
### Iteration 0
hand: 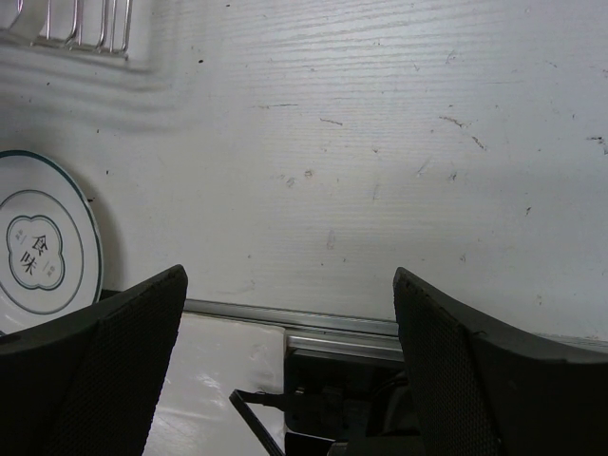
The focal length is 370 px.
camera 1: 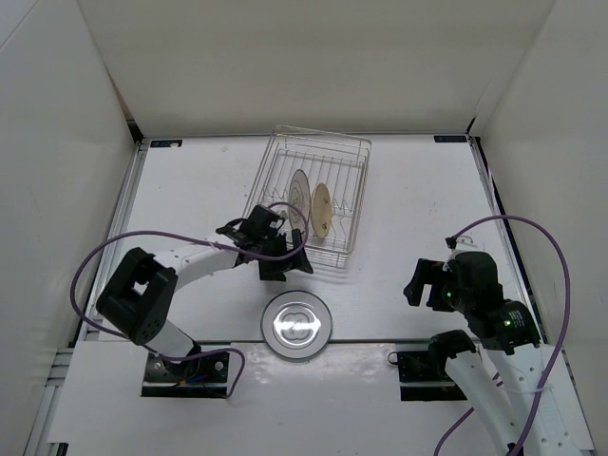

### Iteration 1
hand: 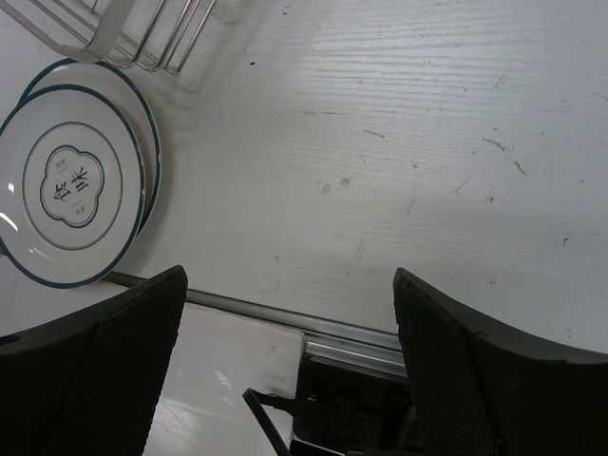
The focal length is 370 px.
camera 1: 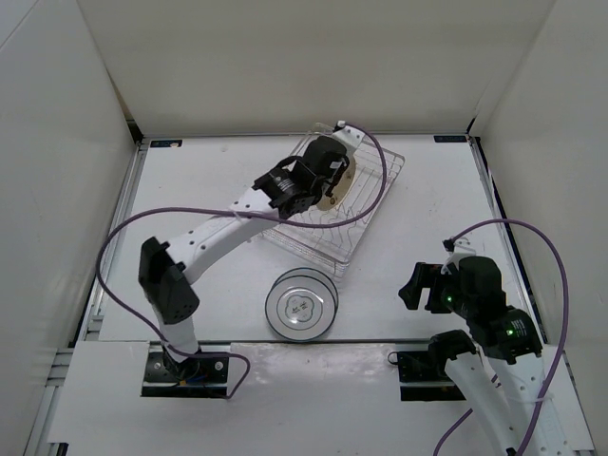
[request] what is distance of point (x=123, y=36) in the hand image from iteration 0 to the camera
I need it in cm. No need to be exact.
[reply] 29 centimetres
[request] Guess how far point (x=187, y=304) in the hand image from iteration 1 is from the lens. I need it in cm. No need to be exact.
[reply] 32 centimetres
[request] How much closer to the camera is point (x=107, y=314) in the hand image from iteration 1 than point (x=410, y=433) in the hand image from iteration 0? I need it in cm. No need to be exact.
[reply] 12 centimetres
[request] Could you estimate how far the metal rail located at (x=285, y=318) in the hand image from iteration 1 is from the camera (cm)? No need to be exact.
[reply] 30 centimetres
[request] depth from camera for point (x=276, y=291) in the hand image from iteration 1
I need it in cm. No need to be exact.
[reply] 30 centimetres
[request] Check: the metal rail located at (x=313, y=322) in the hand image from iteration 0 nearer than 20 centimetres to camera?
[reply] No
